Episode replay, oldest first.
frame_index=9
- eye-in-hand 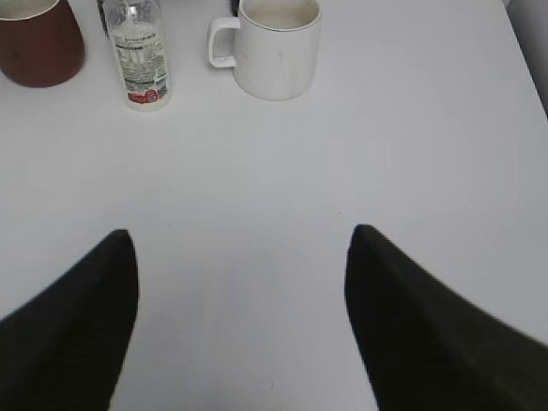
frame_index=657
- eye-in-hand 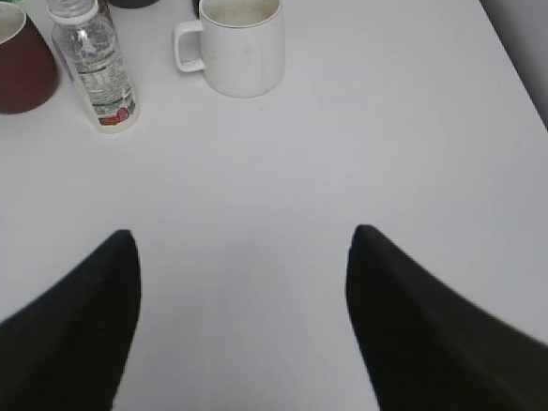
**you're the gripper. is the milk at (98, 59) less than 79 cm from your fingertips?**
yes

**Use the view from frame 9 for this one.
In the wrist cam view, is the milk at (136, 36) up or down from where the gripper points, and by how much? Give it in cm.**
1.3 cm up

